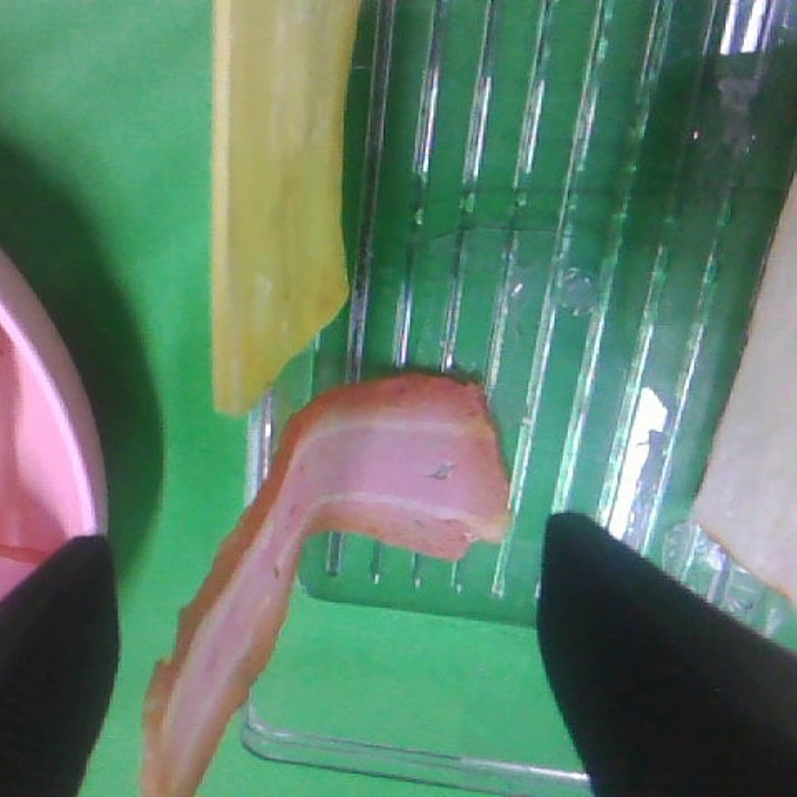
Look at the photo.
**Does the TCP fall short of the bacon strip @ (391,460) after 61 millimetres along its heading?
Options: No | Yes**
Yes

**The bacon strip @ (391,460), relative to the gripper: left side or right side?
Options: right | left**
right

